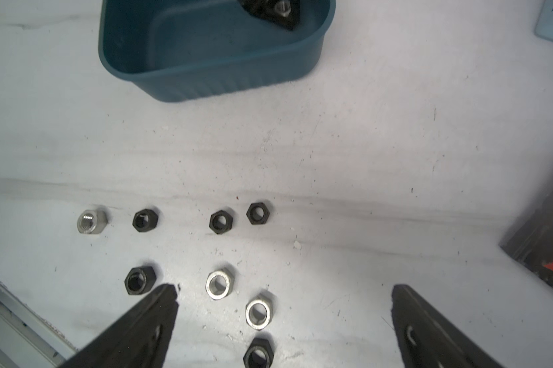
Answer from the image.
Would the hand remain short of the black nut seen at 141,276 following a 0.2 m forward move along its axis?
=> no
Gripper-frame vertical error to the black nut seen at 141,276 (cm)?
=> The TCP, moving up or down in the tool frame to center on the black nut seen at 141,276, needs to go 11 cm down.
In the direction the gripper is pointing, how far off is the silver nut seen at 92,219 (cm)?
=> Close to 14 cm.
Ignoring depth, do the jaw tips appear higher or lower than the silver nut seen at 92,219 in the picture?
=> The jaw tips are lower in the picture.
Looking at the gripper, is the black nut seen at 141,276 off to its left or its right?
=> I'm going with left.
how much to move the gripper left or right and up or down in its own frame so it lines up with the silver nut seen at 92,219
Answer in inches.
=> The in-plane displacement from the gripper axis to the silver nut seen at 92,219 amounts to 9 in left and 3 in down.
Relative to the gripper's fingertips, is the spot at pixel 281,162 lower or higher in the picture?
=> In the picture, the spot at pixel 281,162 appears higher than the gripper's fingertips.
